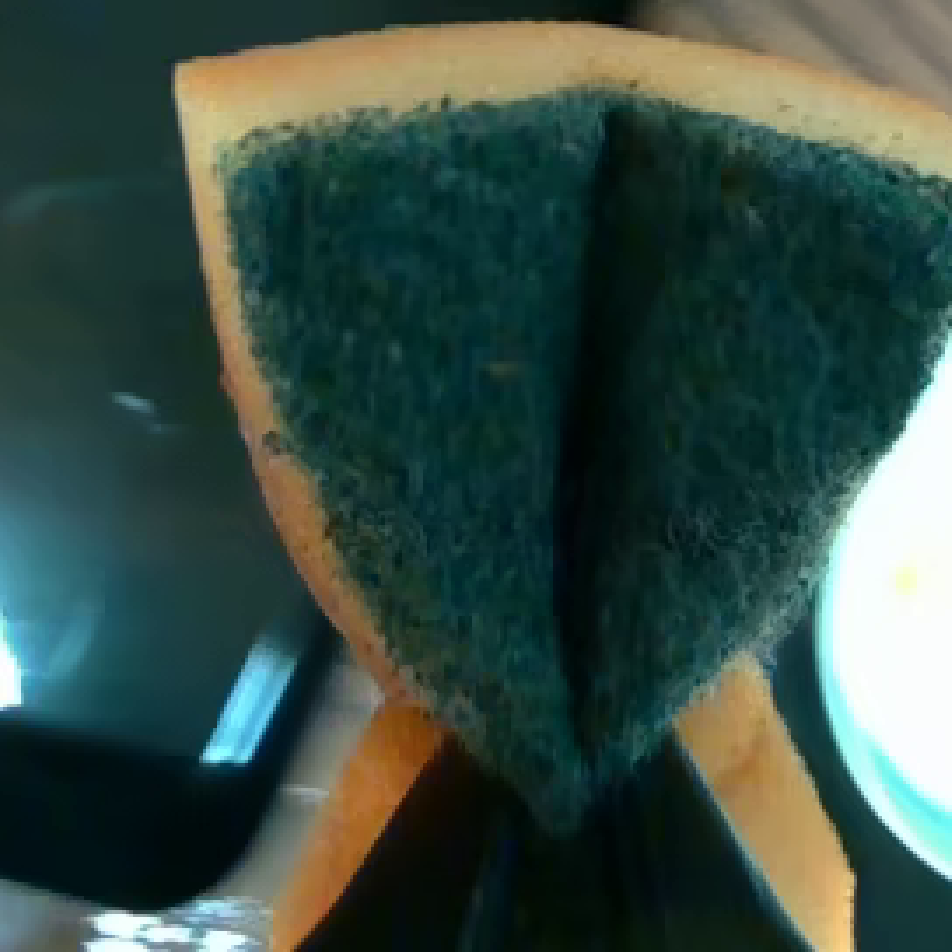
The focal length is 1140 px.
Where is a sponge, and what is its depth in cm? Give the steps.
Location: (589, 246)
Edges: (570, 27), (675, 712)
Span in the image = sqrt((675 - 570)^2 + (712 - 27)^2) = 693 px
Physical span ≈ 4.6 cm
Depth = focal length * physical span / span in the image = 1140 * 4.6 / 693 = 7.6 cm
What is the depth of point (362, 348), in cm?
6.9
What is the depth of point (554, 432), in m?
0.073
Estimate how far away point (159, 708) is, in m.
0.266
